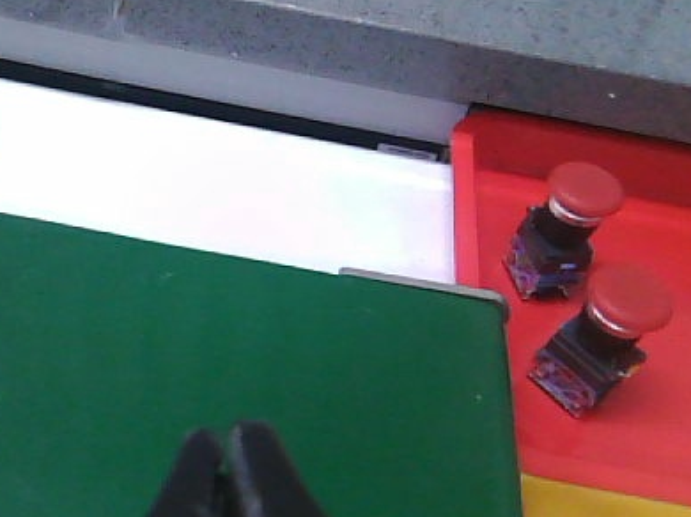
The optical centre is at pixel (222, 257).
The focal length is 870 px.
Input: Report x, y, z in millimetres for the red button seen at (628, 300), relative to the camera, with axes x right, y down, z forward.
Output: (184, 19, 398)
